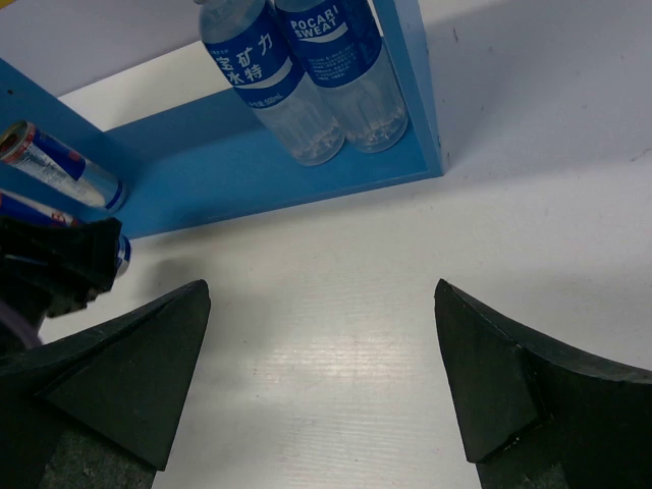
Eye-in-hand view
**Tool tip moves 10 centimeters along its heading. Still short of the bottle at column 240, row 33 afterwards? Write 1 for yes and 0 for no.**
1

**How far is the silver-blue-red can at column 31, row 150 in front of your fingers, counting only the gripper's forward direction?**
About 26.3 centimeters, forward only.

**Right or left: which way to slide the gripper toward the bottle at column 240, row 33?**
The answer is left.

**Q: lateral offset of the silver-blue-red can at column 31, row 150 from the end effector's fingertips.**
About 32.1 centimeters to the left.

